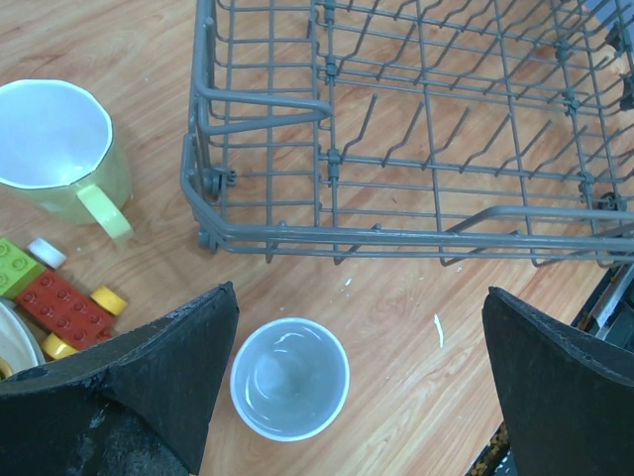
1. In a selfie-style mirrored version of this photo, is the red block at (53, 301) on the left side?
no
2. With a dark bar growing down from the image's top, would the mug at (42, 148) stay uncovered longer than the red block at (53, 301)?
no
